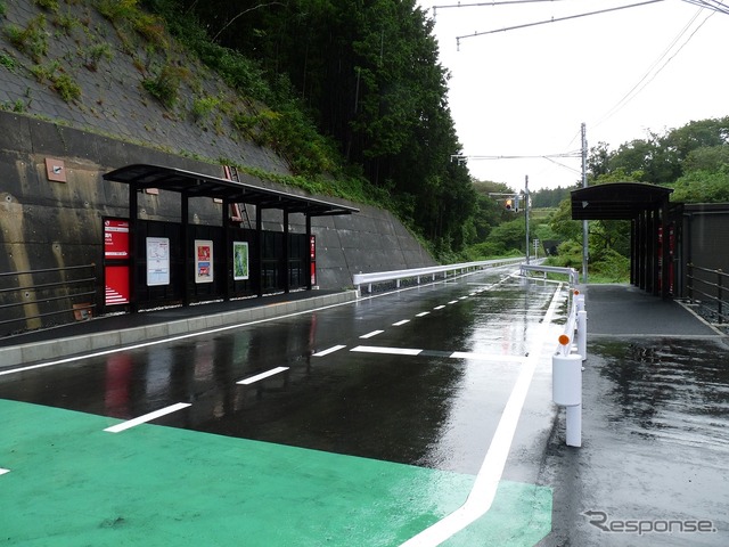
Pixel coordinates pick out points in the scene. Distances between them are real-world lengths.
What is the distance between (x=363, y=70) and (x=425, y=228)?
17851mm

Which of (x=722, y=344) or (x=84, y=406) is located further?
(x=722, y=344)

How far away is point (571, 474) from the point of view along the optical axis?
4.40 metres

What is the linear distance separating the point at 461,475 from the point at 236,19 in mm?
37142

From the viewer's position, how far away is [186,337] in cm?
1158

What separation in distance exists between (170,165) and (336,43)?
2642 cm

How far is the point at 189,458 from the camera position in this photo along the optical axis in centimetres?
476

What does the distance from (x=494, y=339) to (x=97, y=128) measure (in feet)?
43.6

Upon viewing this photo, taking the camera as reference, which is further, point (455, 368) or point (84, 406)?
point (455, 368)

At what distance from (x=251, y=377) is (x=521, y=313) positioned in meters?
9.86

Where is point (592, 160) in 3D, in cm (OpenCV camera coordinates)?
(2737, -1358, 6475)

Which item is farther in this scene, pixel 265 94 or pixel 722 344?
pixel 265 94

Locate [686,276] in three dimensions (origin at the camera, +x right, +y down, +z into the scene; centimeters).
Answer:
(1036, 9, 1739)

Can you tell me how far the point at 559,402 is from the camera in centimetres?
506

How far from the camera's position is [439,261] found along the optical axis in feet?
161

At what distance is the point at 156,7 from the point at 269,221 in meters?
14.8

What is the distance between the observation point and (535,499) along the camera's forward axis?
3.95m

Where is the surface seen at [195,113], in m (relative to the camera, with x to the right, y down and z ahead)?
(-7.49, -7.09, 23.92)

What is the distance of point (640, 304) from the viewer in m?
17.0

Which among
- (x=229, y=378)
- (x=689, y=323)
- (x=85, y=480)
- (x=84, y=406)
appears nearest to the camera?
(x=85, y=480)

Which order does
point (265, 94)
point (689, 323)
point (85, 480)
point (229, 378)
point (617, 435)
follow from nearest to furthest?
point (85, 480) → point (617, 435) → point (229, 378) → point (689, 323) → point (265, 94)

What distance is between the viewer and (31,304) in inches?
465

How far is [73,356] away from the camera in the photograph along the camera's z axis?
31.3 ft
